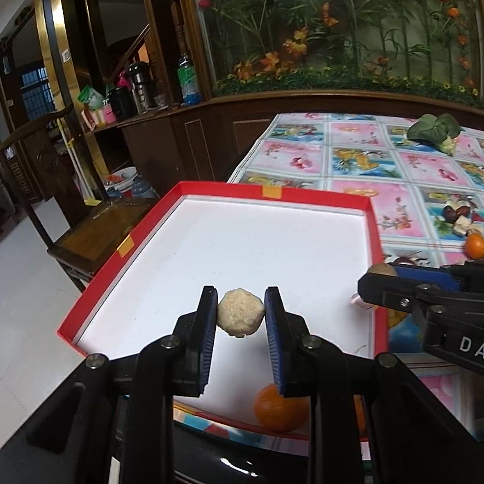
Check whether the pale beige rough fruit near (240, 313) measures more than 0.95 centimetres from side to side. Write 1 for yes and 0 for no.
1
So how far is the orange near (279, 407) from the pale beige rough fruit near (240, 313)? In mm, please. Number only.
67
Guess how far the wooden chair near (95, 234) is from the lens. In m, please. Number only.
0.864
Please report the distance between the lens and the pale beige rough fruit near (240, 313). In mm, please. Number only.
116
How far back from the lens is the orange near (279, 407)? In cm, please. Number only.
11.9
